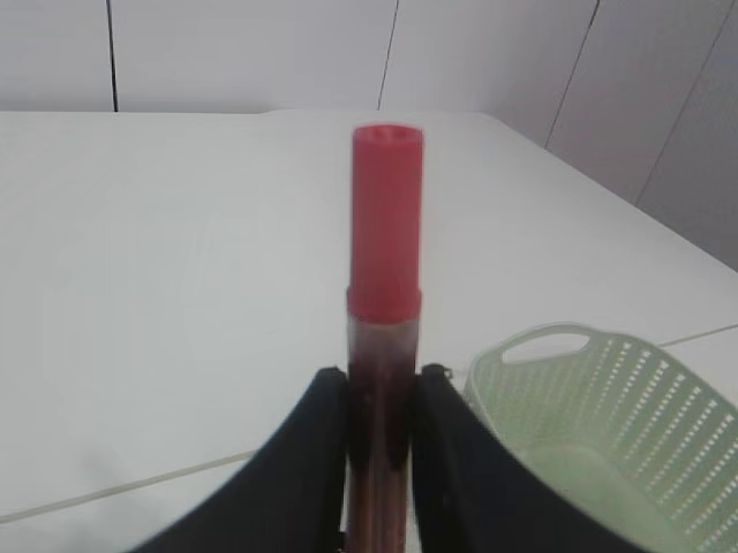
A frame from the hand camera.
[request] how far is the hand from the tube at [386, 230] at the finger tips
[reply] 44mm
